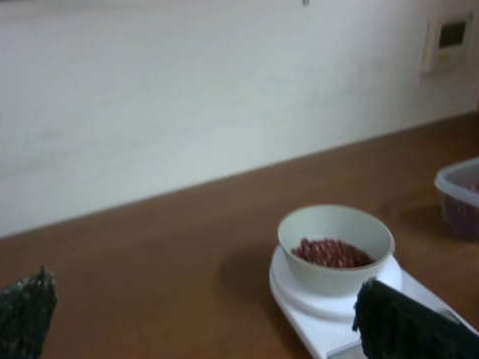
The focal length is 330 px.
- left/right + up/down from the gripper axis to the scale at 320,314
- right 112mm, then down 197mm
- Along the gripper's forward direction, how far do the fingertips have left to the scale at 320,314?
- 166mm
